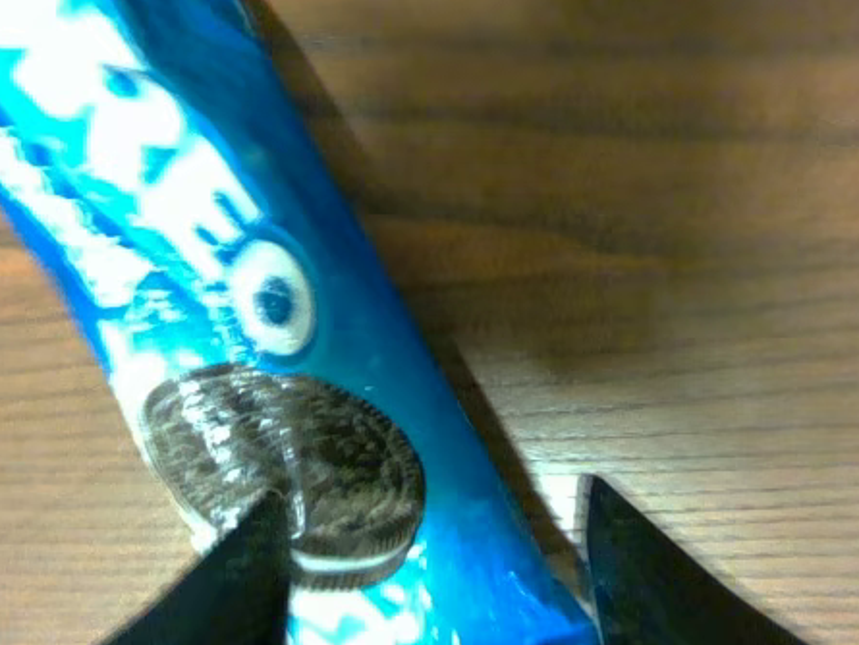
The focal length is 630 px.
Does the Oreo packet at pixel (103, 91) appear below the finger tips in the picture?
No.

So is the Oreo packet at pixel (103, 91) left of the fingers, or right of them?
Left.

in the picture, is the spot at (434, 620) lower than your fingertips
Yes.

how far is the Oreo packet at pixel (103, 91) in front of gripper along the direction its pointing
Roughly 22 millimeters.

